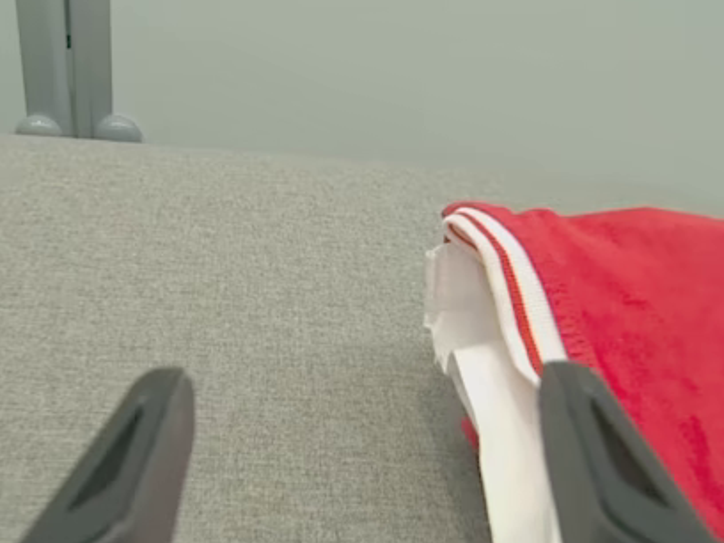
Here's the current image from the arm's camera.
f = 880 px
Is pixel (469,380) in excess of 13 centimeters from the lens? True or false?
true
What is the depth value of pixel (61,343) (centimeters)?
27.3 centimeters
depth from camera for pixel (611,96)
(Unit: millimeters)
808 millimeters
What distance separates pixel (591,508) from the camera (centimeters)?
8.4 centimeters
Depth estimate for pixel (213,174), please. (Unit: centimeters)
41.3 centimeters
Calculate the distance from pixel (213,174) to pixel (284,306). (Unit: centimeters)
12.3 centimeters
